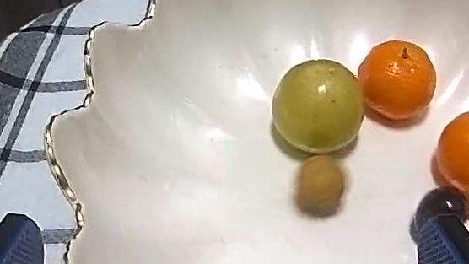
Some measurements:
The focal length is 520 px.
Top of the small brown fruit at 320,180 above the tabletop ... 0.022 meters
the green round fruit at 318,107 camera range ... 0.250 meters
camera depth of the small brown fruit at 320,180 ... 0.240 meters
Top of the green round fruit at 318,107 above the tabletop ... 0.047 meters
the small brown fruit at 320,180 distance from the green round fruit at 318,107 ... 0.035 meters
